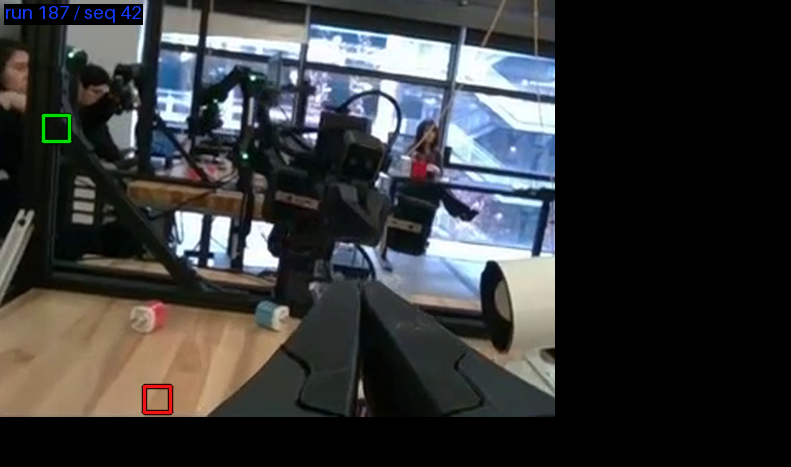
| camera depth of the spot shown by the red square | 0.51 metres |
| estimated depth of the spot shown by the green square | 0.73 metres |
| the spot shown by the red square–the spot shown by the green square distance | 0.40 metres |
